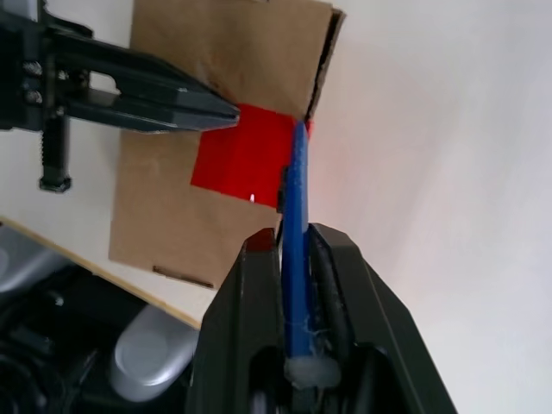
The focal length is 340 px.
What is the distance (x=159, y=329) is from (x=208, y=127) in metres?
0.334

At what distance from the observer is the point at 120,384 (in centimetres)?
37.2

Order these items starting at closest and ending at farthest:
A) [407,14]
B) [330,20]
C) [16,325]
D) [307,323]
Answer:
[307,323] < [330,20] < [407,14] < [16,325]

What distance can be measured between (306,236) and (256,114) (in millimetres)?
87

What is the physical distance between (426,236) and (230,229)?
13.6 cm

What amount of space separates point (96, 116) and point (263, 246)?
104mm

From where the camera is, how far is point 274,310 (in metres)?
0.062

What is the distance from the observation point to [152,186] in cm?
17.4

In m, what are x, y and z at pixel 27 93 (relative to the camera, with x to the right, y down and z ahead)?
(-0.092, -0.043, 0.129)

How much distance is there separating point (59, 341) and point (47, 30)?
1.146 feet

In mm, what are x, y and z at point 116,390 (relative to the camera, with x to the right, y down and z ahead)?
(-170, 204, 375)

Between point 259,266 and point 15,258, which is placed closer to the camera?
point 259,266

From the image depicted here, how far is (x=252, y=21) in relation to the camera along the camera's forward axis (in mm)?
143

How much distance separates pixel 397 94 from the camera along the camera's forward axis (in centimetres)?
20.5

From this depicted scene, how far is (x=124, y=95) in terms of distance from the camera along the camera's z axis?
0.452ft

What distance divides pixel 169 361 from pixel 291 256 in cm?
36.9

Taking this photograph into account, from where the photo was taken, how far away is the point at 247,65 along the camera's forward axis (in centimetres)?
15.0

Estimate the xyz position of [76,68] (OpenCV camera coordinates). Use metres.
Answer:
(-0.076, -0.054, 0.132)

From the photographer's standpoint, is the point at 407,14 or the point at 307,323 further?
the point at 407,14

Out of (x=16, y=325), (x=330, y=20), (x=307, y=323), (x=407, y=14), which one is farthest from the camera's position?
(x=16, y=325)

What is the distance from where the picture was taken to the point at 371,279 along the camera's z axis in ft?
0.226

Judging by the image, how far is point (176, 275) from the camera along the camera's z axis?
0.183m

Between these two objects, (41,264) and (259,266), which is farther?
(41,264)
